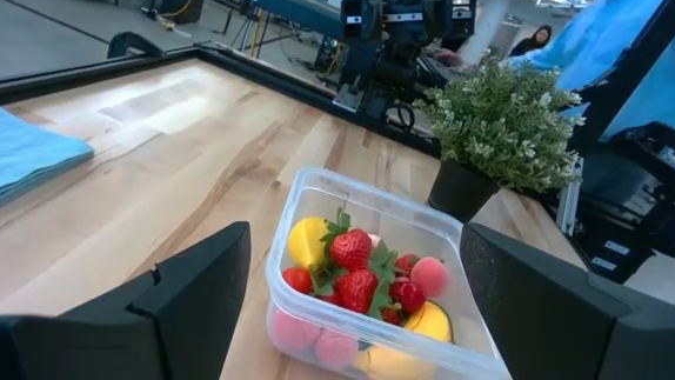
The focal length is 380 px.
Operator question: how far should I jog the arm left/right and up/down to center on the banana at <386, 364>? That's 31 mm right and 147 mm down.
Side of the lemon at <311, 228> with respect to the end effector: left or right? Left, no doubt.
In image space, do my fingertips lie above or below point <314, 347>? In the picture, the fingertips are above point <314, 347>.
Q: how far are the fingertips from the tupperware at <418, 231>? About 275 mm straight-line.
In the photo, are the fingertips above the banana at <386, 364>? Yes.
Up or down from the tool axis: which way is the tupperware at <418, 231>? Move the gripper down.
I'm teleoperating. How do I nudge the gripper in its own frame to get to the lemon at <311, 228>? It's 21 mm left, 96 mm down and 186 mm forward.
